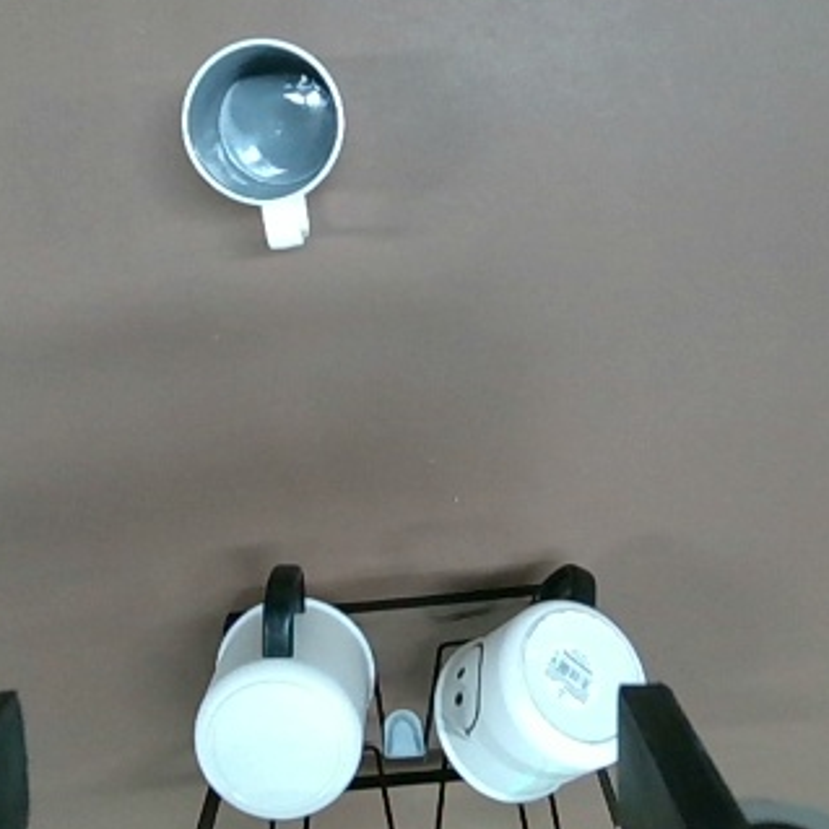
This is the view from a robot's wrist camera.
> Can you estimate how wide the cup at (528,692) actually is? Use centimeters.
Probably around 8.1 cm.
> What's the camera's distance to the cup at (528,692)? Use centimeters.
49.7 cm or so.
